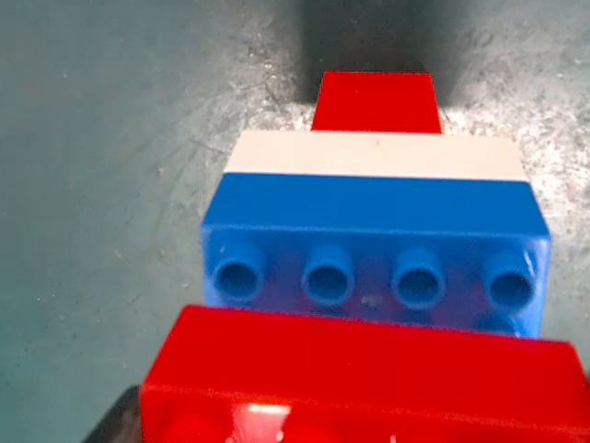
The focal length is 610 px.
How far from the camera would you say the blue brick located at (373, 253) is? ~4.4in
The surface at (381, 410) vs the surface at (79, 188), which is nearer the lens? The surface at (381, 410)
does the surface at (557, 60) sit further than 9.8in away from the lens Nope
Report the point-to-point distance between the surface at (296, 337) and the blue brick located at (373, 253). ~1.0in
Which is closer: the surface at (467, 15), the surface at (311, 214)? The surface at (311, 214)
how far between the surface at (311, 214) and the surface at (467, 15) ~3.3in
